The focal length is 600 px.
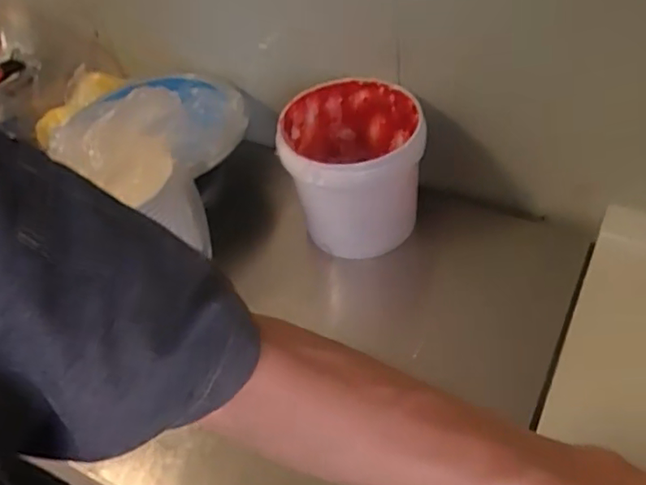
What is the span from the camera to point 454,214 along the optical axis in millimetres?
987

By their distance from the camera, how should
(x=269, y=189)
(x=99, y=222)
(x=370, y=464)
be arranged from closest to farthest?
(x=99, y=222) < (x=370, y=464) < (x=269, y=189)

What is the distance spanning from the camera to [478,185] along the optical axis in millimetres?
945

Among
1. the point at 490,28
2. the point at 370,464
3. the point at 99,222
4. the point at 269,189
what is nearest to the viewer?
the point at 99,222

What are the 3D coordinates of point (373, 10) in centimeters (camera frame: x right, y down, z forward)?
(6.3, -28.6, 72.9)

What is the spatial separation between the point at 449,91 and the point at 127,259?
698mm

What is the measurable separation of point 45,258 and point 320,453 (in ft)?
0.542

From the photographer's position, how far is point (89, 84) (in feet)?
3.464

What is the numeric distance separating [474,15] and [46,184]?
22.48 inches

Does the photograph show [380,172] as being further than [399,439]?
Yes

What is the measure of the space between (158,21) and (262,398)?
2.594 ft

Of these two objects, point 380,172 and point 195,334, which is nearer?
point 195,334

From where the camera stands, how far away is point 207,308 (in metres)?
0.308

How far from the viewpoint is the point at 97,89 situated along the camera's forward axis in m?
1.064

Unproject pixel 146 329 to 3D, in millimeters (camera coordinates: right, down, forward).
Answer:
(-80, 40, 277)

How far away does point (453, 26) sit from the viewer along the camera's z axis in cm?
71.6

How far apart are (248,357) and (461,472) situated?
0.121m

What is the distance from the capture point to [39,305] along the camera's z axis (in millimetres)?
233

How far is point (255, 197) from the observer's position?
102.9 centimetres

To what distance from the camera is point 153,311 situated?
28.2 cm

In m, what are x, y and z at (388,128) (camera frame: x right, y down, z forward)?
(0.100, -0.172, 0.898)

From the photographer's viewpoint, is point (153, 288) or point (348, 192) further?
point (348, 192)

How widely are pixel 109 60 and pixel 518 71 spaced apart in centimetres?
76.9
